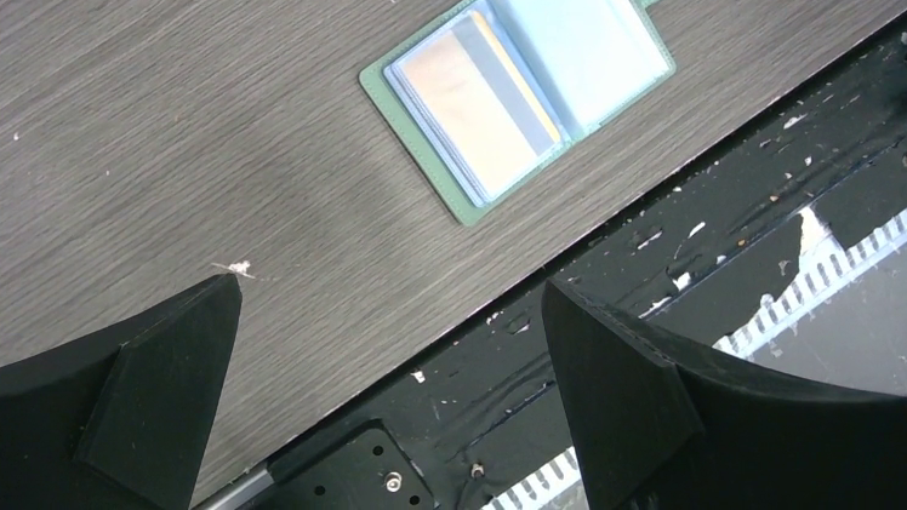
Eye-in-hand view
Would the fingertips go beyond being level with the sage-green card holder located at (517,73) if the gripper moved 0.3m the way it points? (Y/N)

Y

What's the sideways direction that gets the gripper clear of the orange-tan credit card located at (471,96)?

left

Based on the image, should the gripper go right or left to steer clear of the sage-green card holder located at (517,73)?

left

